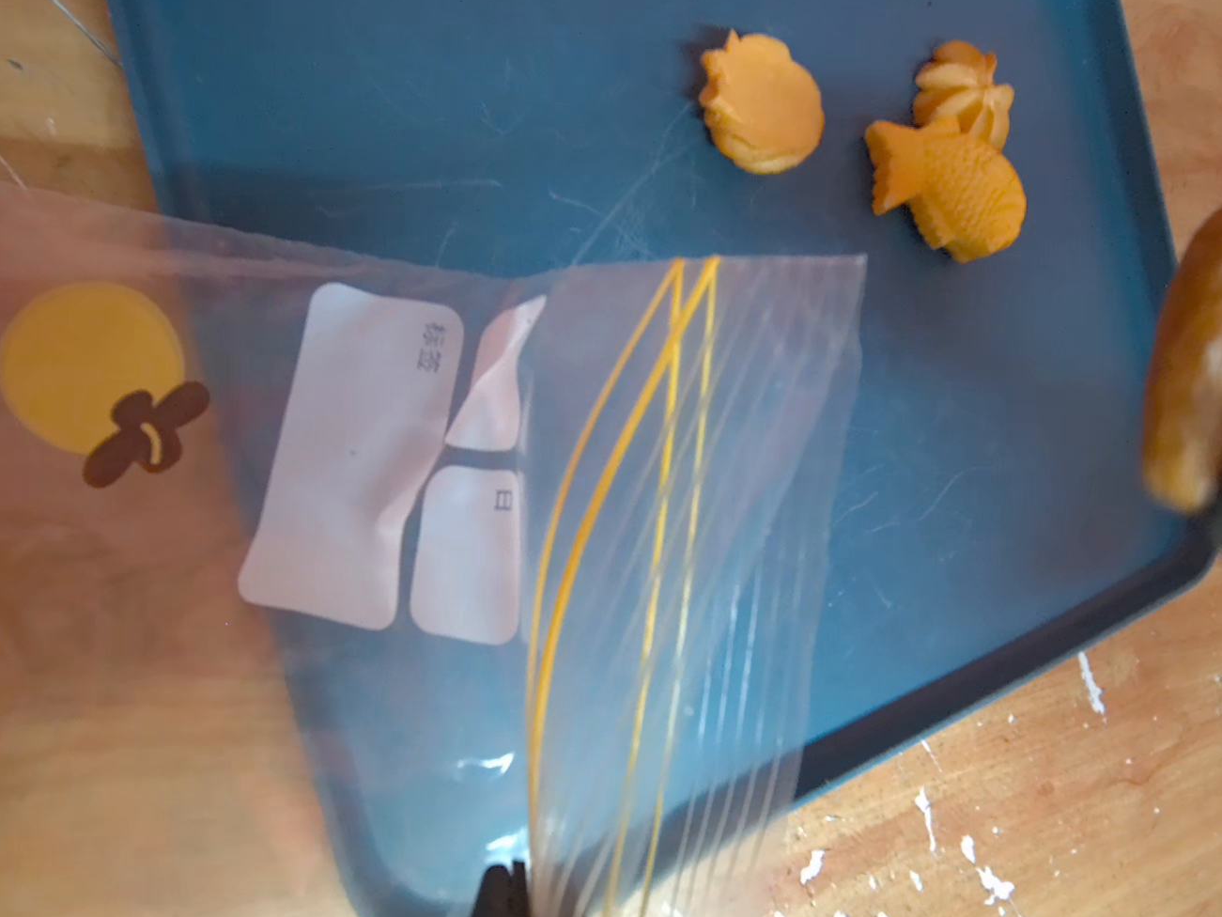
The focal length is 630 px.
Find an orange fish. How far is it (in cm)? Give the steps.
Pixel: (941, 172)
Edge pixels: (866, 137), (1020, 227)
Size in the image = sqrt((1020 - 866)^2 + (227 - 137)^2) = 178 px
Real size ≈ 6.5 cm
Depth = focal length * real size / size in the image = 630 * 6.5 / 178 = 23.0 cm
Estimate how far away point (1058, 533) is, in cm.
25.2
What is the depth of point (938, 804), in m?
0.230
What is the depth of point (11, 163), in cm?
14.3
